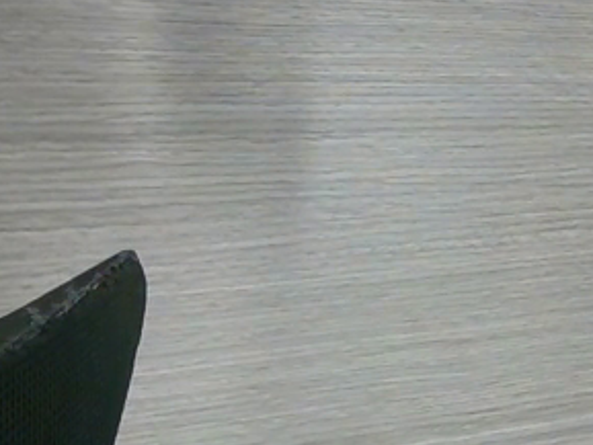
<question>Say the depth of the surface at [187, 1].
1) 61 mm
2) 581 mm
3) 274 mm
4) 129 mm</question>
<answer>3) 274 mm</answer>
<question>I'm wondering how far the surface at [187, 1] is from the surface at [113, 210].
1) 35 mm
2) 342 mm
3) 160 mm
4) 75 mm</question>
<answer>4) 75 mm</answer>
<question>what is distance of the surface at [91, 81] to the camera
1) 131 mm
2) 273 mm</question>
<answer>2) 273 mm</answer>
